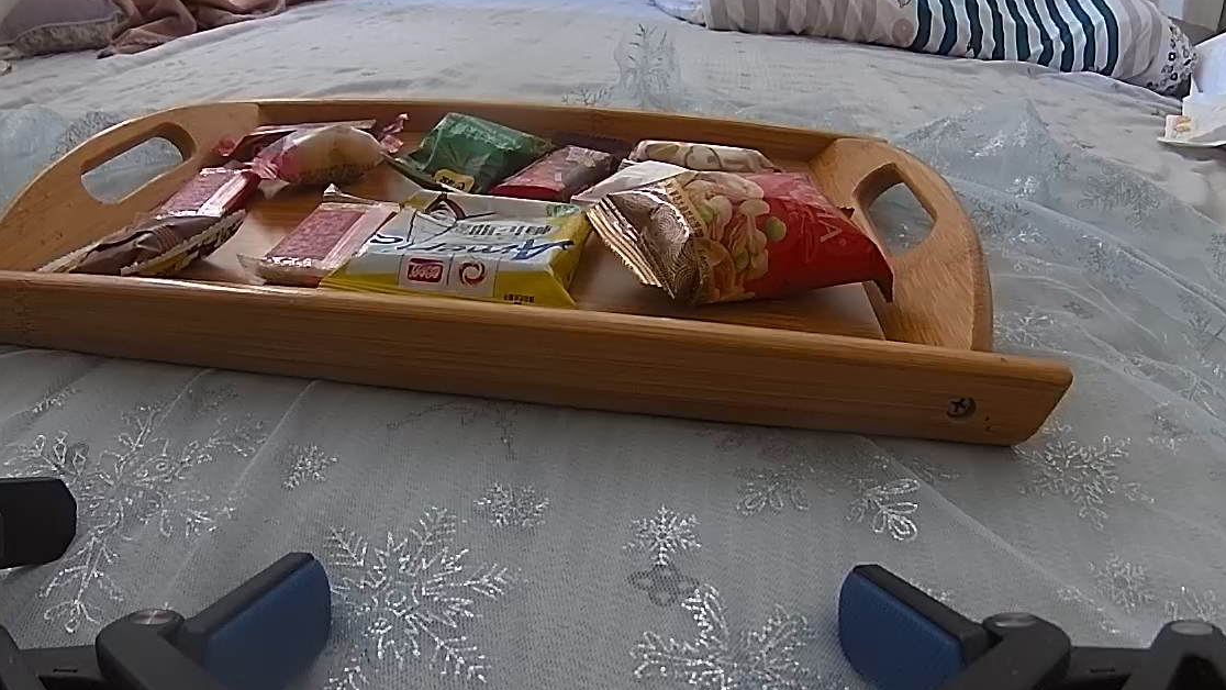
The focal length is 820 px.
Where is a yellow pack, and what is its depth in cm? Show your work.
Position in the image: (465, 245)
Edge pixels: (369, 238), (579, 255)
Apparent size = √((579 − 369)² + (255 − 238)²) = 211 px
Actual size ≈ 6.5 cm
Depth = focal length × actual size ÷ apparent size = 820 × 6.5 ÷ 211 = 25.3 cm
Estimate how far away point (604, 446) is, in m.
0.200
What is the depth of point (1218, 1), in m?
1.277
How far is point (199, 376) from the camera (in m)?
0.219
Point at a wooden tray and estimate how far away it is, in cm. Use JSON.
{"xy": [837, 359], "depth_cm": 19.8}
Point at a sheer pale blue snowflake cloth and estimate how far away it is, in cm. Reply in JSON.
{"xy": [587, 602], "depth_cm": 15.5}
